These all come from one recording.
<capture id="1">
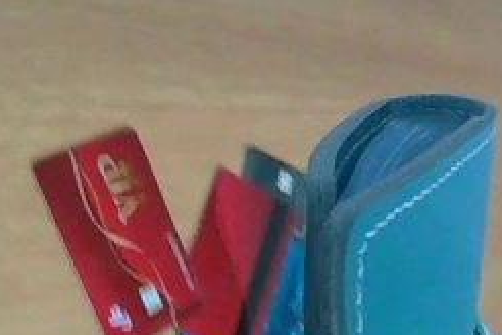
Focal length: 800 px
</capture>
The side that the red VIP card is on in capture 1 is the left.
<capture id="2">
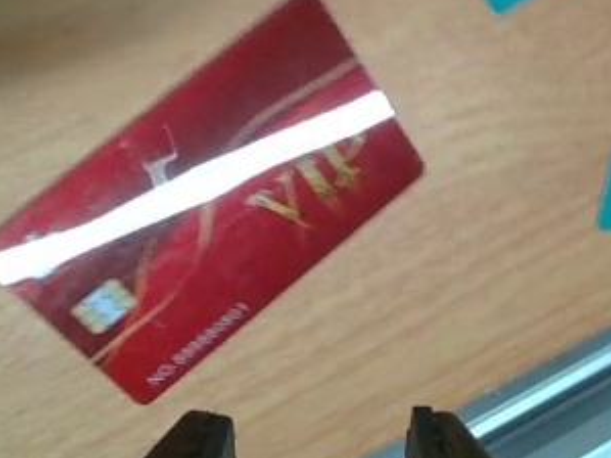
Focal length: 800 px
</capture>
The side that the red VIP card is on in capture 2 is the left.
